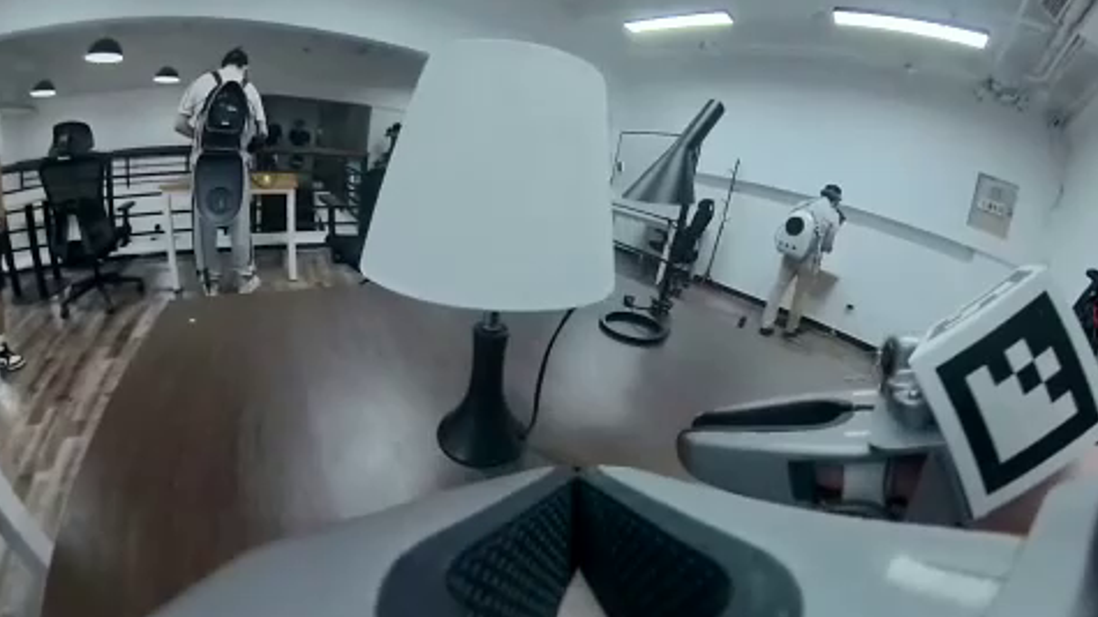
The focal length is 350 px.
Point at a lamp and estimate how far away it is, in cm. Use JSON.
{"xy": [500, 174], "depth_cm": 21.7}
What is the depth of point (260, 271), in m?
2.166
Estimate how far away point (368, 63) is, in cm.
349.0
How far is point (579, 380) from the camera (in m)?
0.498
